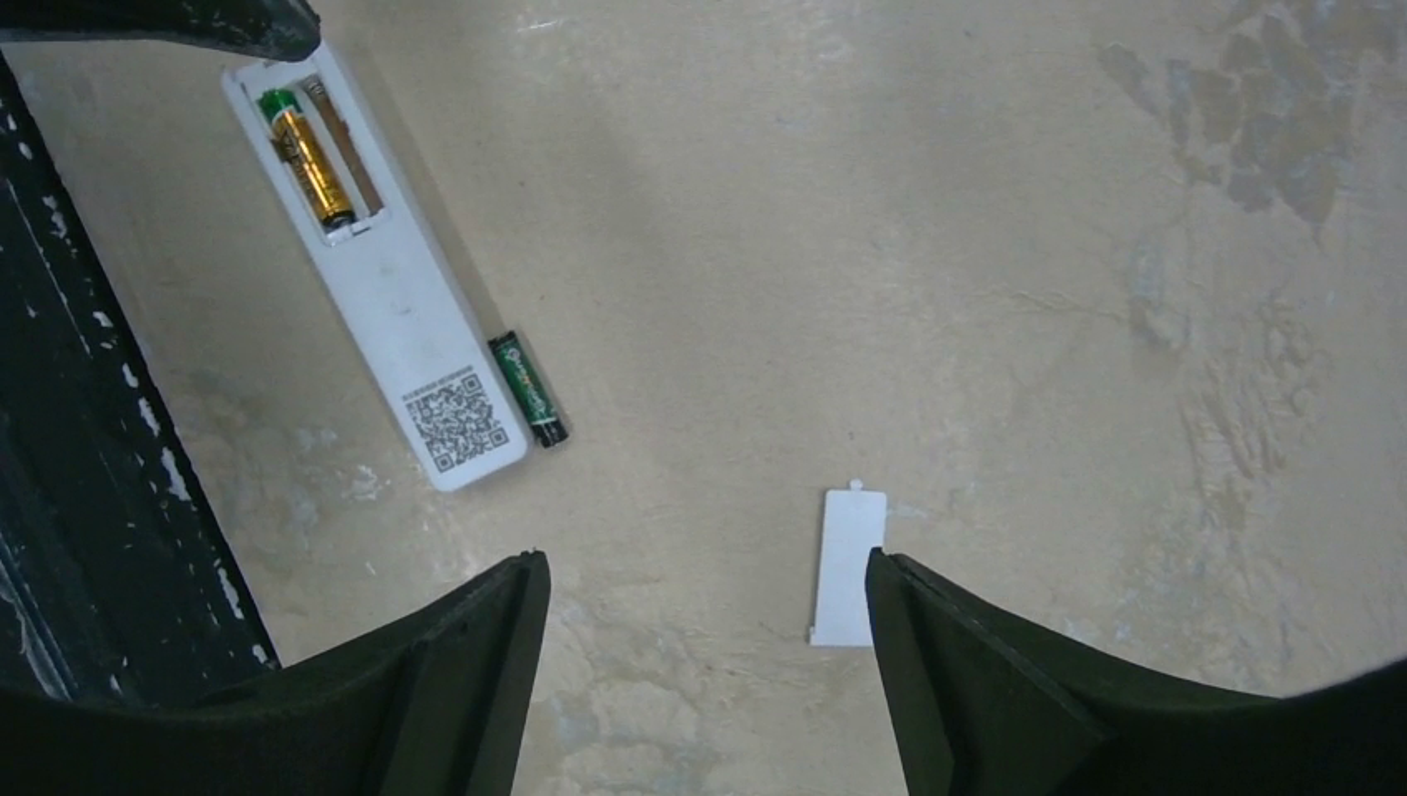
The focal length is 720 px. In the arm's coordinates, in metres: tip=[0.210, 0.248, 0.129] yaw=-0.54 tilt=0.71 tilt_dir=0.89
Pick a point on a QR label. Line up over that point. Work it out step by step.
QR label: pixel (462, 431)
Where the gripper would land: (673, 442)
Error right in the image ~ -0.071 m
Error up in the image ~ 0.008 m
Image right, in the arm's axes = (cos(yaw), sin(yaw)) = (cos(-0.54), sin(-0.54)) = (0.858, -0.514)
Image up, in the arm's axes = (-sin(yaw), cos(yaw)) = (0.514, 0.858)
Move = error right * image right + error up * image up = -0.071 * (0.858, -0.514) + 0.008 * (0.514, 0.858) = (-0.057, 0.043) m
Target = tip + move = (0.210, 0.248) + (-0.057, 0.043) = (0.153, 0.291) m
Length of the move = sqrt((-0.057)**2 + 0.043**2) = 0.071 m
Lined up before the move (within 0.02 m)? 0.071 >= 0.02, so no
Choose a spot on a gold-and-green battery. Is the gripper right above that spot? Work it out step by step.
Gold-and-green battery: pixel (296, 141)
Where the gripper would land: (673, 442)
Error right in the image ~ -0.120 m
Error up in the image ~ 0.101 m
Image right, in the arm's axes = (cos(yaw), sin(yaw)) = (cos(-0.54), sin(-0.54)) = (0.858, -0.514)
Image up, in the arm's axes = (-sin(yaw), cos(yaw)) = (0.514, 0.858)
Move = error right * image right + error up * image up = -0.120 * (0.858, -0.514) + 0.101 * (0.514, 0.858) = (-0.051, 0.148) m
Target = tip + move = (0.210, 0.248) + (-0.051, 0.148) = (0.159, 0.396) m
Length of the move = sqrt((-0.051)**2 + 0.148**2) = 0.157 m
Lined up (within 0.02 m)? 0.157 >= 0.02, so no
